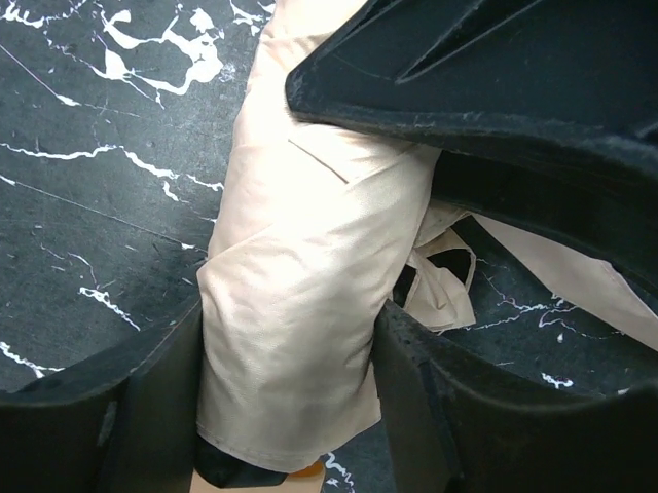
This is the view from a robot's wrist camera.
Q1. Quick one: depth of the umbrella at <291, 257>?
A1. 113 mm

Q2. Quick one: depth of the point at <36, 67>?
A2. 141 mm

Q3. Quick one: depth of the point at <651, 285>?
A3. 107 mm

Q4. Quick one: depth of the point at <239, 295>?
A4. 116 mm

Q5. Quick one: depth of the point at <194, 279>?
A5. 158 mm

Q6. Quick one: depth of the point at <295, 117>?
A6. 118 mm

